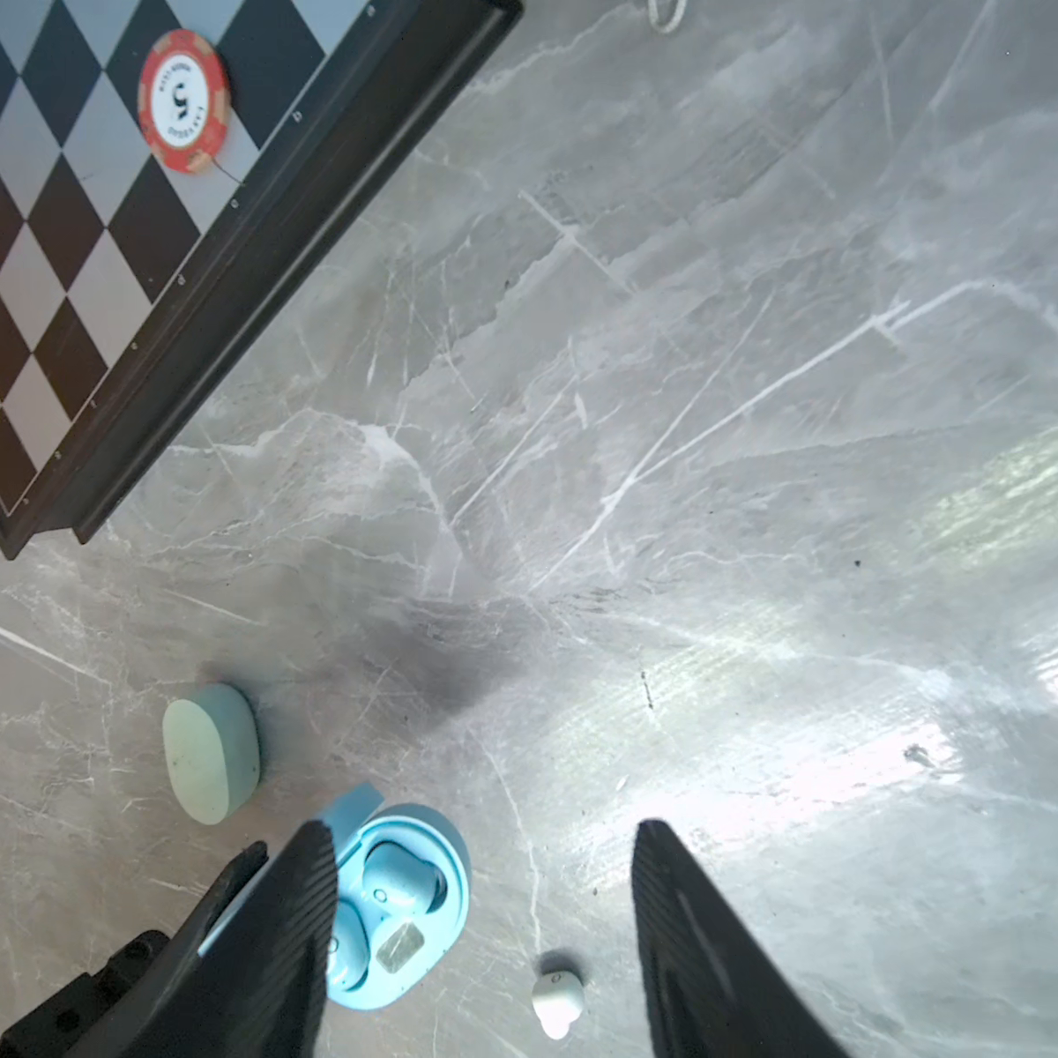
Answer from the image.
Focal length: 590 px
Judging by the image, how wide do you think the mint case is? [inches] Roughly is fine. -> About 2 inches.
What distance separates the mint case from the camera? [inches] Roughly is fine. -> About 11 inches.
